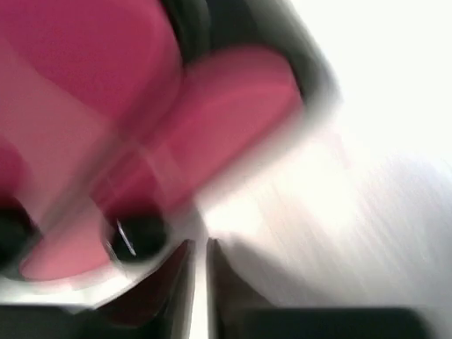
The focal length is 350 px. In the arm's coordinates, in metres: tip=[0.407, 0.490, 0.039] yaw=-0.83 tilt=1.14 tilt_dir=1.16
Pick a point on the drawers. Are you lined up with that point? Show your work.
Drawers: pixel (66, 98)
Where the gripper would land, going straight down: (201, 247)
Gap right in the image ≈ 0.025 m (measured in the arm's xy plane; from this camera angle, the point appears left of the landing spot)
Gap up in the image ≈ 0.037 m
Image right, in the arm's axes = (cos(yaw), sin(yaw)) = (cos(-0.83), sin(-0.83)) = (0.675, -0.738)
Image up, in the arm's axes = (-sin(yaw), cos(yaw)) = (0.738, 0.675)
Move = gap right × image right + gap up × image up = 0.025 × (0.675, -0.738) + 0.037 × (0.738, 0.675) = (0.044, 0.007) m
New position = tip + move = (0.407, 0.490) + (0.044, 0.007) = (0.451, 0.497) m
Distance to move = √(0.044² + 0.007²) = 0.045 m
Lined up (within 0.02 m)? 0.045 ≥ 0.02, so no
